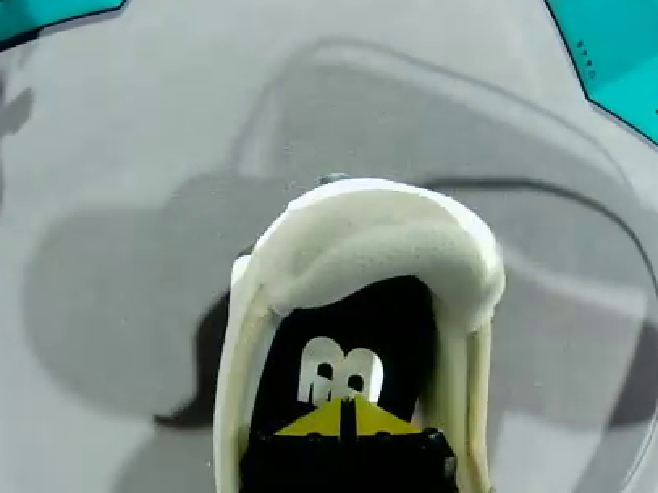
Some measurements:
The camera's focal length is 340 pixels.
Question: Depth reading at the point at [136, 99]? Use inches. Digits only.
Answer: 6.7

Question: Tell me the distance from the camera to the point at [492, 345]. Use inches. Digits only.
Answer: 7.2

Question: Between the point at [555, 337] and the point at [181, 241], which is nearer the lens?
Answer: point at [181, 241]

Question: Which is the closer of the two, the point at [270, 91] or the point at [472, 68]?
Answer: point at [270, 91]

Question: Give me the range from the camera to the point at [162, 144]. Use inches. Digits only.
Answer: 6.6

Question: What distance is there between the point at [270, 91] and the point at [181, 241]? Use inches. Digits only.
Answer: 3.9

